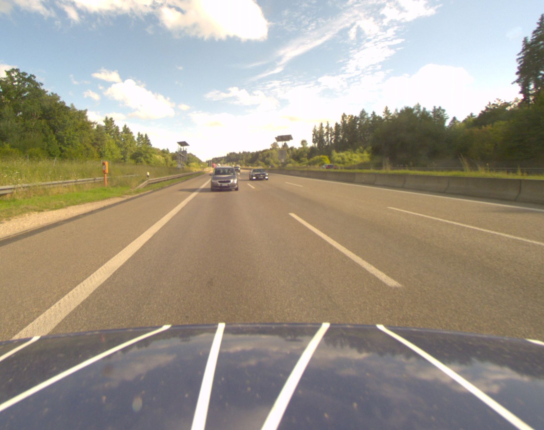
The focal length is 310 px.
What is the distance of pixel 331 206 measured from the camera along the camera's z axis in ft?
41.2

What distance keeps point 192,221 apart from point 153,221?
1252 millimetres

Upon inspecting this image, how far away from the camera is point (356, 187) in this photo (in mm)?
21898

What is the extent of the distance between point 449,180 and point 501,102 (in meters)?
72.0

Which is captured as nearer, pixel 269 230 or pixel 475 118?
pixel 269 230

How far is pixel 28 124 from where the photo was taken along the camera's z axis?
5294 centimetres

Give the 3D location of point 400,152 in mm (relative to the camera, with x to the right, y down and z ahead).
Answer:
(24980, -13007, 66023)

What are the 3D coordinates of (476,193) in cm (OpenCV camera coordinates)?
(823, -103, 1434)

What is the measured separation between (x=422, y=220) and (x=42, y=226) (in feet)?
36.3

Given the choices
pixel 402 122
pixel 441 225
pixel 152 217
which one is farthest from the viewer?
pixel 402 122

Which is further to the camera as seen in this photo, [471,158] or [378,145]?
[378,145]

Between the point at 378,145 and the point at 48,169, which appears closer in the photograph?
the point at 48,169

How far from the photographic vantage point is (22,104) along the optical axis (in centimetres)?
5341

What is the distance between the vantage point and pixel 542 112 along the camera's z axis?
3797 cm

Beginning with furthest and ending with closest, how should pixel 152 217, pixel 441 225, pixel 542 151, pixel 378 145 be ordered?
1. pixel 378 145
2. pixel 542 151
3. pixel 152 217
4. pixel 441 225

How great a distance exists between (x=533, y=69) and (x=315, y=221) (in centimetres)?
9975

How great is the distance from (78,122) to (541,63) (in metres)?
112

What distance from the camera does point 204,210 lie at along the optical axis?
11.9 metres

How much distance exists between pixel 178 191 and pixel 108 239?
14.3 m

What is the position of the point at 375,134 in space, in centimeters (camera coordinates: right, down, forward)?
(2070, -1694, 6632)

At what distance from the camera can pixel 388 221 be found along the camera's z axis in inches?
372

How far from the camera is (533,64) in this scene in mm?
80666

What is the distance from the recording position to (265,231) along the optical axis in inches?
319
